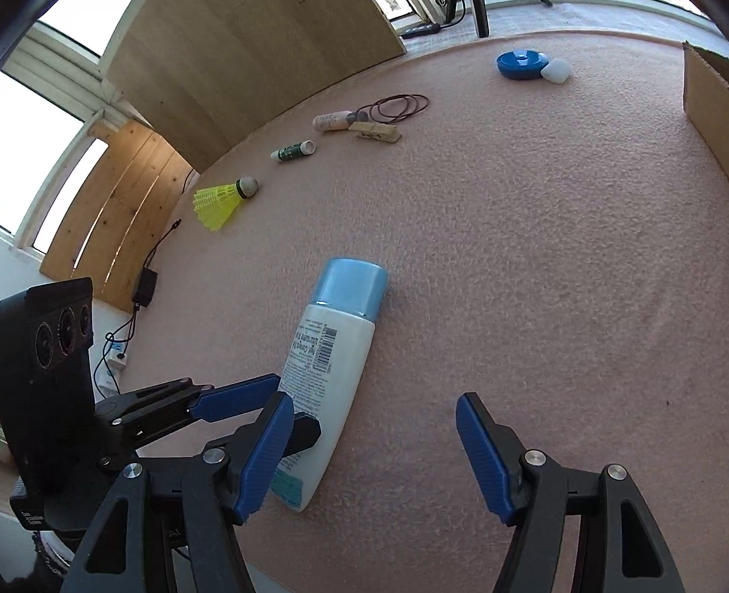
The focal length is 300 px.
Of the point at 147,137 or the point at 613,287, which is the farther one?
the point at 147,137

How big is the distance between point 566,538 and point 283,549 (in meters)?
0.165

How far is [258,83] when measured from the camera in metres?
0.396

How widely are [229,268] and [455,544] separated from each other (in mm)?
308

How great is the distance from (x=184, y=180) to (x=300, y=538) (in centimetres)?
81.8

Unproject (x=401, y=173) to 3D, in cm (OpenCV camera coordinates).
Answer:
(2.6, -9.0, 20.7)

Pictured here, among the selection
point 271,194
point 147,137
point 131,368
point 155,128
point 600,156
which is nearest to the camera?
point 600,156

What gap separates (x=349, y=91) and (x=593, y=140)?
314 millimetres

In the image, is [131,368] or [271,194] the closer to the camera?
[271,194]

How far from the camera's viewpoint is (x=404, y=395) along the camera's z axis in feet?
0.466

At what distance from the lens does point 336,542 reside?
12.4cm

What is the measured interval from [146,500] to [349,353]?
0.357 feet

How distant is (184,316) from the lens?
33.1 cm

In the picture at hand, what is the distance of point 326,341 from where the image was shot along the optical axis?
0.146 m

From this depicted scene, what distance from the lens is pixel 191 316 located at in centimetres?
31.6

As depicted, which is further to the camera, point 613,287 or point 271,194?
point 271,194

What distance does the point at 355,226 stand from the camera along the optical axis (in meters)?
0.210

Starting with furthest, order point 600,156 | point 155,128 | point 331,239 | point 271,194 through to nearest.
point 155,128, point 271,194, point 331,239, point 600,156

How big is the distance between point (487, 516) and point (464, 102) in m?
0.283

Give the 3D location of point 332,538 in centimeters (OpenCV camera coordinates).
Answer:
(-1.9, 13.3, 12.6)

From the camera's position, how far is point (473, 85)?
20.9cm

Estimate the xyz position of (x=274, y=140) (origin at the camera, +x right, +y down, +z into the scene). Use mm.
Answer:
(-134, -234, 393)

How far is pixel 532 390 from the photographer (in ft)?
0.359
